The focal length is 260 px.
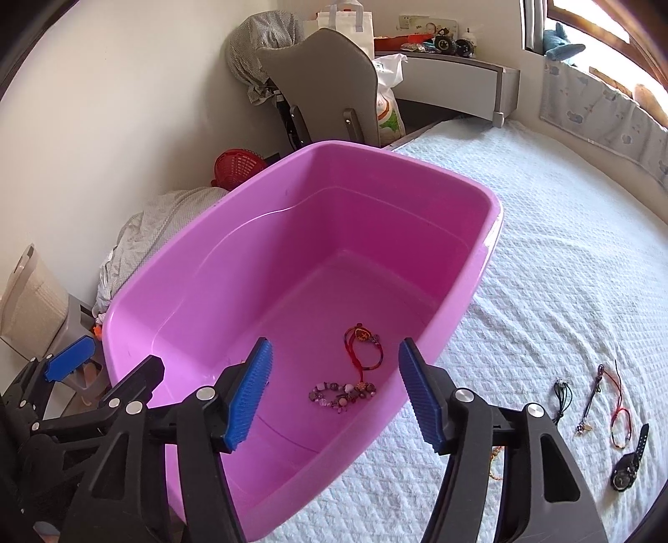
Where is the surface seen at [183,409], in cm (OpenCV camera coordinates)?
(-5.0, 4.1, 6.6)

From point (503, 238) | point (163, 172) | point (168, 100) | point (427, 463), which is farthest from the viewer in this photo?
point (163, 172)

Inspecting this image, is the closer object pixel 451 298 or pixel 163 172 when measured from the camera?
pixel 451 298

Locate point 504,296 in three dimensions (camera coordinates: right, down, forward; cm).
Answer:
(26.0, 1.7, 33.2)

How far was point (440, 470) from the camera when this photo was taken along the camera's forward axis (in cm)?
21.9

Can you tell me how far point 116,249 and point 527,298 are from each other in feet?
4.026

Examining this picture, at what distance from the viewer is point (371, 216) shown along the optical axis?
13.31 inches

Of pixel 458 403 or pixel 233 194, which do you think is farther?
pixel 233 194

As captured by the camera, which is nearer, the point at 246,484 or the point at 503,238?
the point at 246,484

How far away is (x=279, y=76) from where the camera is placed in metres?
0.638

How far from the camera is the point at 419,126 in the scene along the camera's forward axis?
32.43 inches

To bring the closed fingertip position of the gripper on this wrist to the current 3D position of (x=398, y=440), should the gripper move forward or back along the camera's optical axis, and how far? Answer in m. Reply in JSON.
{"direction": "forward", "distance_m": 0.123}

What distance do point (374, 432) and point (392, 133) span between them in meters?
0.861

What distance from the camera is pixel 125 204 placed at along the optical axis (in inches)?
31.15

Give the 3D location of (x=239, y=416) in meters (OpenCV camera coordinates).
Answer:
(-0.032, 0.044, 0.075)

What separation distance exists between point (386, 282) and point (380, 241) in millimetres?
64

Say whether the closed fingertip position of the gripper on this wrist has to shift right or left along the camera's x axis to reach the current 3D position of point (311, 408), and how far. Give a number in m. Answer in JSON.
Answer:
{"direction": "left", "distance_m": 0.031}

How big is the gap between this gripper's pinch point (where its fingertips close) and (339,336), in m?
0.214

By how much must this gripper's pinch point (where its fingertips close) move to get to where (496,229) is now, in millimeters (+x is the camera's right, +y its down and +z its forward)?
(130, -82, 48)

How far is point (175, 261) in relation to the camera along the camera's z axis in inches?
9.08

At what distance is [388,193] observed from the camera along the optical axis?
292 millimetres

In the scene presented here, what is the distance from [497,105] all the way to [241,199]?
2.647 ft

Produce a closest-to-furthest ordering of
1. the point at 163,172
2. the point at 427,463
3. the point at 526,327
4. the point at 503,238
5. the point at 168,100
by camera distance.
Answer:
the point at 427,463
the point at 526,327
the point at 503,238
the point at 168,100
the point at 163,172

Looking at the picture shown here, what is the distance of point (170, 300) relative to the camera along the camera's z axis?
242 mm

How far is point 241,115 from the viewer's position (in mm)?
960

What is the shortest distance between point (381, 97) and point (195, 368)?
82.8 cm

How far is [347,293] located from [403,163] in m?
0.201
